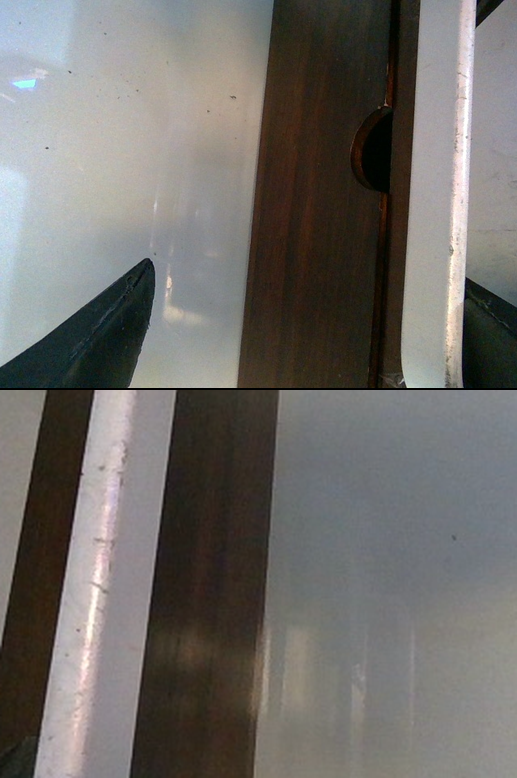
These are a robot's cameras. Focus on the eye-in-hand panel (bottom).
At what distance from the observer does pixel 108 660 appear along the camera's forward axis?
0.096 m

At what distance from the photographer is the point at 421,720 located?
0.816ft

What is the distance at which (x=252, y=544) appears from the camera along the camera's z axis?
27.5cm

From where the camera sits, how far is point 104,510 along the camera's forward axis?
0.100 meters

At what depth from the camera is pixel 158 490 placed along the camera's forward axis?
0.368 ft

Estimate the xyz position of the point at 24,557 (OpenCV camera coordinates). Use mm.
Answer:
(-40, -4, 125)

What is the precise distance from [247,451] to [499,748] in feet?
0.454

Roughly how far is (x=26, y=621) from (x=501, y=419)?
212 mm

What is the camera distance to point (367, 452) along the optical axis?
29.0cm

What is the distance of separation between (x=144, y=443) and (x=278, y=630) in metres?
0.175

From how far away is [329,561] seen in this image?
0.280 metres

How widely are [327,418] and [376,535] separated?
0.189 feet

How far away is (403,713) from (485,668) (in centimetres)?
3.2

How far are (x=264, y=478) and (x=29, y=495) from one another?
17.1 centimetres

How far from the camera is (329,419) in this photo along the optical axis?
0.984 ft

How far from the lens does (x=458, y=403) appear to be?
0.284 meters

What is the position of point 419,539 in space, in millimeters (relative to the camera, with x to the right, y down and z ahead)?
(60, -16, 271)

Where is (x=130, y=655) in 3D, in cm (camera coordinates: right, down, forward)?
(-1.8, 1.0, 10.1)
